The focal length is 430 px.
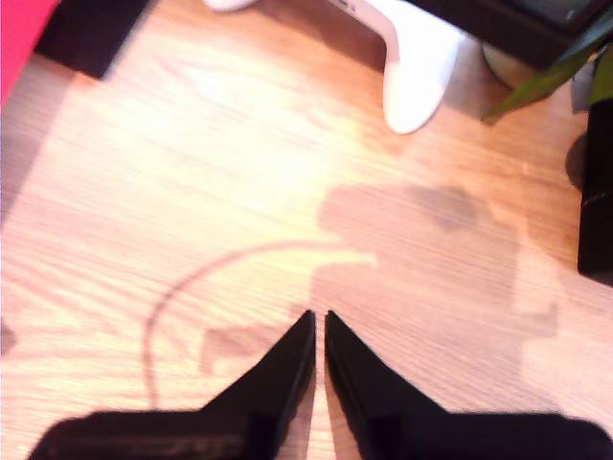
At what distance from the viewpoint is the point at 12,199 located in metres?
0.221

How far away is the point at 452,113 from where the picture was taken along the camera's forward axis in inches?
11.20

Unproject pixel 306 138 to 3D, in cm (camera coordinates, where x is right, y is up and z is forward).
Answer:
(-0.3, 5.5, 26.0)

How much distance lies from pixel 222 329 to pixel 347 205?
0.099 m

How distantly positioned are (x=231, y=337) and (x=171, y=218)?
0.071 metres

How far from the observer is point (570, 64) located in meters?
0.238

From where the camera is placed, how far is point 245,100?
257mm

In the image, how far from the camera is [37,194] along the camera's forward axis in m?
0.224

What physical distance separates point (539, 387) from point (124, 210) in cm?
25.4

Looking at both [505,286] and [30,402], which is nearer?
[30,402]

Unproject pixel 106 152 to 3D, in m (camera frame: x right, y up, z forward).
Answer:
(-0.110, 0.041, 0.235)

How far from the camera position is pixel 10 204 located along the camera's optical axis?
22.0 cm

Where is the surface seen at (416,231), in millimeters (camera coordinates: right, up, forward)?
(62, -1, 261)

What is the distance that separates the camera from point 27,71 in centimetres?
23.6

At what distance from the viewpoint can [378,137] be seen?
27.0 cm

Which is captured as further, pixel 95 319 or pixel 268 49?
pixel 268 49

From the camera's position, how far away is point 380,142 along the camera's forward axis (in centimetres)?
26.9

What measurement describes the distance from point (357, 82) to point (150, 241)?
0.157 metres

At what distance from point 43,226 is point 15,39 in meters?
0.090
